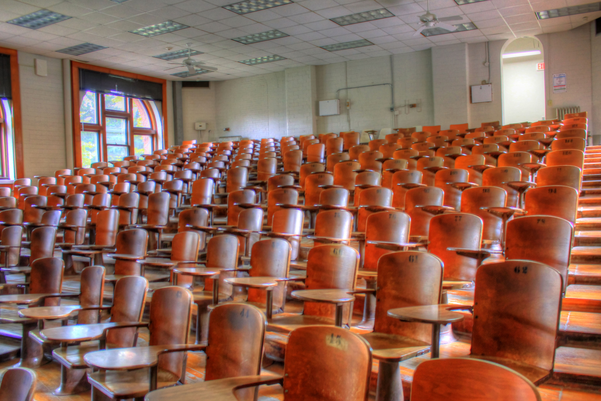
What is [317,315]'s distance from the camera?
9.33 ft

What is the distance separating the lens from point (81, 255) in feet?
15.7

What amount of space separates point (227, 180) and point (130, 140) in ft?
23.4

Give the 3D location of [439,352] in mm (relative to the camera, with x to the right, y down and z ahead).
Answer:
(722, 785, 2359)

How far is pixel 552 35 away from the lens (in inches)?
381

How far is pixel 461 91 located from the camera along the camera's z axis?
10273mm

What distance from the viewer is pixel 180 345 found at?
6.94 ft

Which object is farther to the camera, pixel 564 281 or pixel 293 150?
pixel 293 150

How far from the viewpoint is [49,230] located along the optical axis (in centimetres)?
465

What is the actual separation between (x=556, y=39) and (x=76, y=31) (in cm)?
962

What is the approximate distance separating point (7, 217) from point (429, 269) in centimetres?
525

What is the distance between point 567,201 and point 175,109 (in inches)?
455

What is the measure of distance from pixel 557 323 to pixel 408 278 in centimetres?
71

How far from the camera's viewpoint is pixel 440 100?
10.5m

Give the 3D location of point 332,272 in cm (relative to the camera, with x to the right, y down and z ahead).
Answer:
(19, 44, 275)

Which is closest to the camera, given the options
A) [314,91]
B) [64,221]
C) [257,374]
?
[257,374]

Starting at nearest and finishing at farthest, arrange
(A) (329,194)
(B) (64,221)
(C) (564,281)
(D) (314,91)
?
1. (C) (564,281)
2. (A) (329,194)
3. (B) (64,221)
4. (D) (314,91)

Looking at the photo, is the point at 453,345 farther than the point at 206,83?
No

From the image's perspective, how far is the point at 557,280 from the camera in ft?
5.91

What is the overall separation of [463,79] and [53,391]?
32.4 feet

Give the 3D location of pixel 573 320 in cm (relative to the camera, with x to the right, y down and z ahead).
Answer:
(146, 64, 244)

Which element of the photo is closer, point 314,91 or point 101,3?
point 101,3

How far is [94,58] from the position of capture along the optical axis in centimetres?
1028
